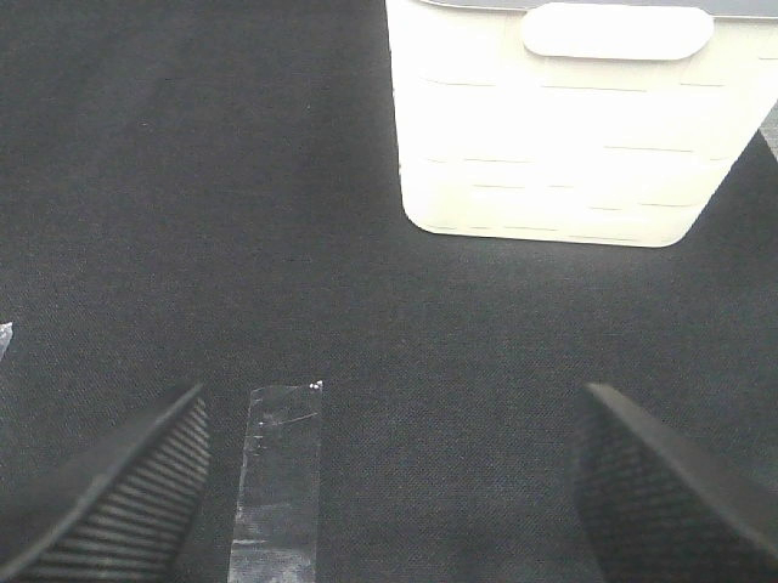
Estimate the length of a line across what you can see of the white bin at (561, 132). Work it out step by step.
Real span ≈ 19.9 cm
Edge pixels: (395, 123), (761, 123)
Apparent span = 761 - 395 = 366 px
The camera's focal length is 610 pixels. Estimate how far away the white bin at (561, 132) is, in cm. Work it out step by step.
Depth = focal length * real span / apparent span = 610 * 19.9 / 366 = 33.2 cm
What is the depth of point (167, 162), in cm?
47.7
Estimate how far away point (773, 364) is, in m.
0.378
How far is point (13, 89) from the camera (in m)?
0.527
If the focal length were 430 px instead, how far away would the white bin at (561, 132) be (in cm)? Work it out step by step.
Depth = focal length * real span / apparent span = 430 * 19.9 / 366 = 23.4 cm
